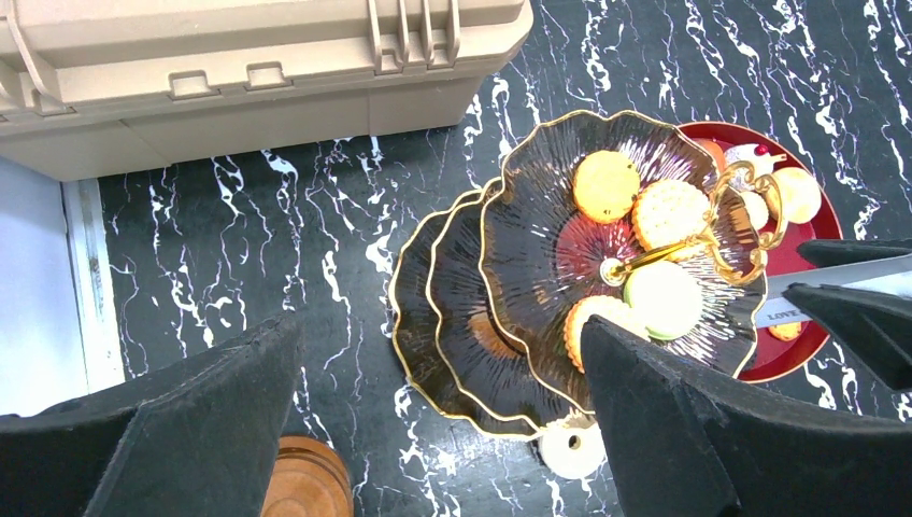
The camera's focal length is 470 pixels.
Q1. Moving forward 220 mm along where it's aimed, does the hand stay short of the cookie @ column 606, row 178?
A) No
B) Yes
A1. A

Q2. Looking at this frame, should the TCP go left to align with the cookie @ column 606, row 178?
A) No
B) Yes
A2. A

